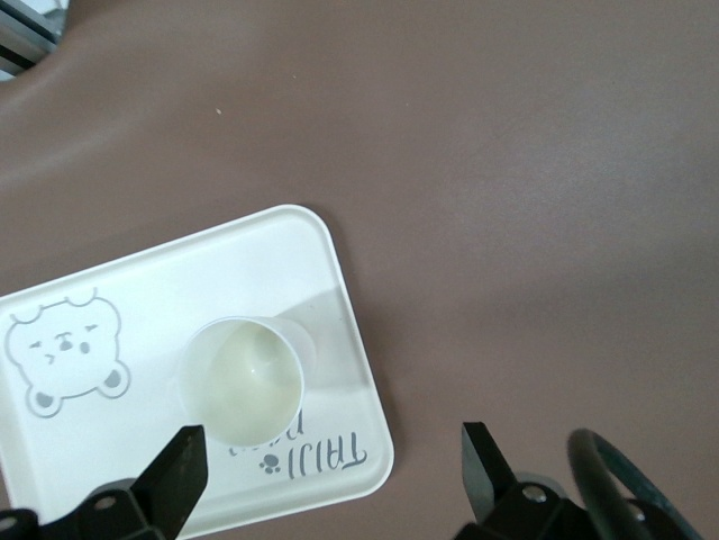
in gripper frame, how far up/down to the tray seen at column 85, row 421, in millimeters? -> down by 84 mm
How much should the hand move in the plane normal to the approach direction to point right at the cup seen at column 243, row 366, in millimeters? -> left by 76 mm, then down by 29 mm
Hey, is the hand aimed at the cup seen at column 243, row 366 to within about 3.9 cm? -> no
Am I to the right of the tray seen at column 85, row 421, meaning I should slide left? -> yes
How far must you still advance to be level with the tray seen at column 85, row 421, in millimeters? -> around 182 mm
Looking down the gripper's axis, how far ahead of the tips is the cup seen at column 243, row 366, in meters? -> around 0.157 m
